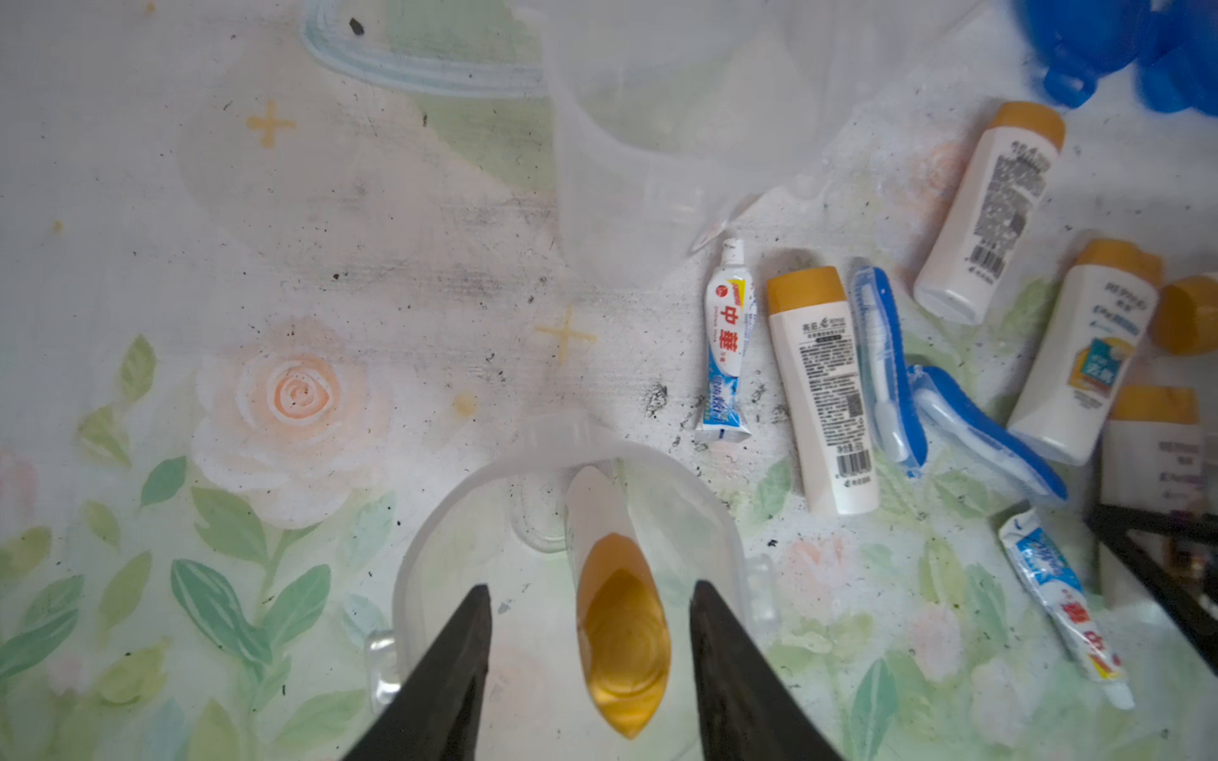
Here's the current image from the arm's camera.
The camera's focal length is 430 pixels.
Distance between the yellow-orange cap at pixel <801, 289> and the white bottle at pixel <1000, 194> please
Use cm. 12.0 cm
Depth estimate for the yellow-orange cap at pixel <801, 289>, please. Use cm. 21.9 cm
How far back from the lens is the white bottle at pixel <1000, 194> (cm)? 22.6 cm
The white bottle at pixel <1000, 194> — how long is it (cm)? 12.2 cm
